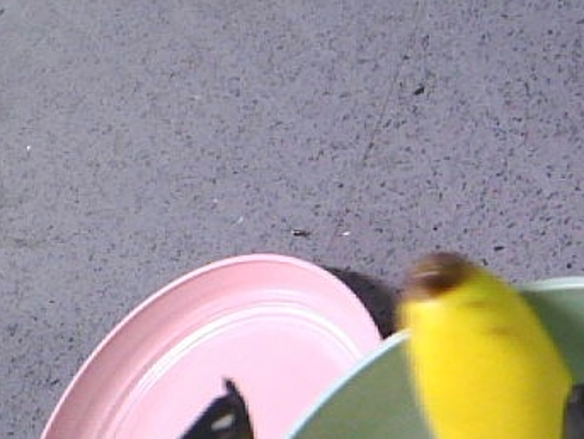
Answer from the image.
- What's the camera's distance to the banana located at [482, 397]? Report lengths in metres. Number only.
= 0.20
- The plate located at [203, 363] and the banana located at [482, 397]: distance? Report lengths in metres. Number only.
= 0.23
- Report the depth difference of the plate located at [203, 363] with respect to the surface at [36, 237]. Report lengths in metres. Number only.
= -0.17
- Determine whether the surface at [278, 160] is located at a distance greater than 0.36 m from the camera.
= yes
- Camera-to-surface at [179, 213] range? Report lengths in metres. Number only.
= 0.50
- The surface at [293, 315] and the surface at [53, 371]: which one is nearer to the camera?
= surface at [293, 315]
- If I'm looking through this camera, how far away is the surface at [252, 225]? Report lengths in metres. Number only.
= 0.45
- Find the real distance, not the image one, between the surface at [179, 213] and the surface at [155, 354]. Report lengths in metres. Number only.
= 0.10
